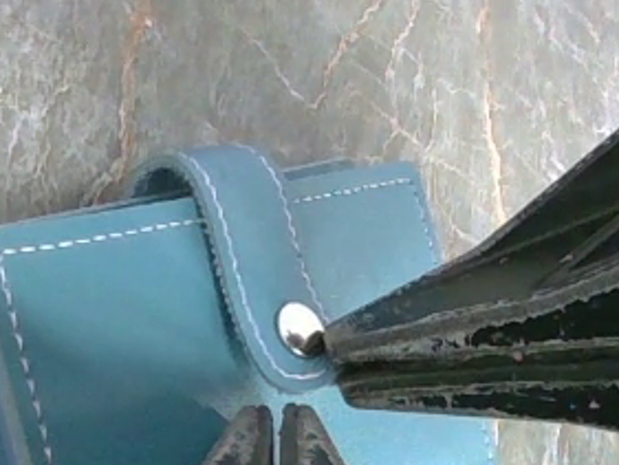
Operator: Which is farther away in this picture, pixel [106, 78] or the teal card holder @ [109, 349]?
Robot: pixel [106, 78]
Operator: I need to know which is nearer the camera, pixel [560, 115] or pixel [161, 115].
Robot: pixel [161, 115]
Operator: Camera-to-pixel [316, 142] range, in inches?
Robot: 8.0 inches
Operator: which one closer to camera, pixel [448, 241] or pixel [64, 144]?
Robot: pixel [64, 144]
Operator: Can you tell how far pixel [344, 228] is from the camera, in inches?
Robot: 6.8 inches
